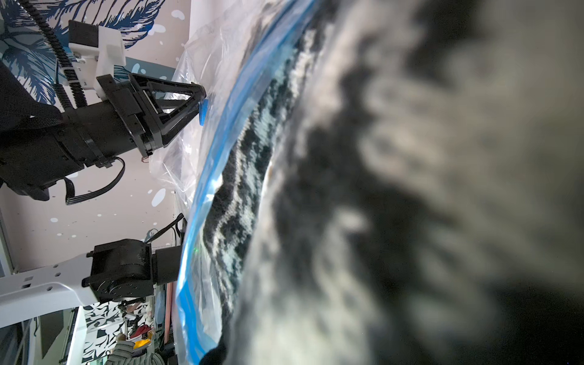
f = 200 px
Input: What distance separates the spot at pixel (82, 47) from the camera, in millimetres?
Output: 202 mm
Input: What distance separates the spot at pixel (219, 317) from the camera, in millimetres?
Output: 93 mm
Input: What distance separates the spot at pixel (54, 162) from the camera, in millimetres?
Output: 183 mm
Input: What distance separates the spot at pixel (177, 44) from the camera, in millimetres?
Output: 498 mm
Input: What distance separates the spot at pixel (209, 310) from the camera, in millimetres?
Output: 83 mm
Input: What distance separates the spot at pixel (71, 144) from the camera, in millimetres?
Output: 185 mm
